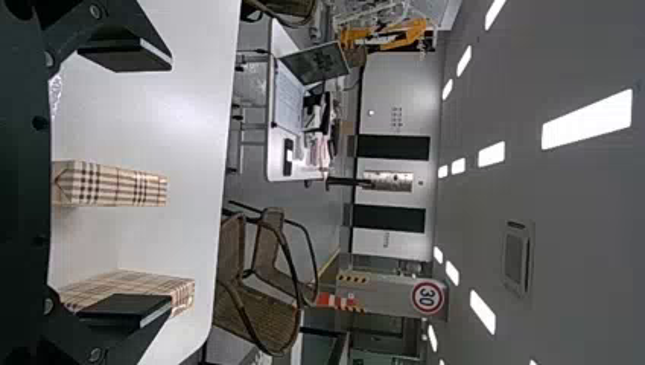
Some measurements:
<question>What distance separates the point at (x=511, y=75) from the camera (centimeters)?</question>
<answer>Approximately 445.5 centimeters.</answer>
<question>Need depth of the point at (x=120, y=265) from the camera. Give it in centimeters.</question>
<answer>Estimated at 41.3 centimeters.</answer>
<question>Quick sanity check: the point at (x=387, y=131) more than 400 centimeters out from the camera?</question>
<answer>Yes.</answer>
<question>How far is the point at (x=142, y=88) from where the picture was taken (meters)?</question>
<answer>That's 0.432 meters.</answer>
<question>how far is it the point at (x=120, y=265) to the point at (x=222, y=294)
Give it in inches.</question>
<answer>Approximately 48.3 inches.</answer>
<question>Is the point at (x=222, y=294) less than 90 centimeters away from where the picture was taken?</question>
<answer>No.</answer>
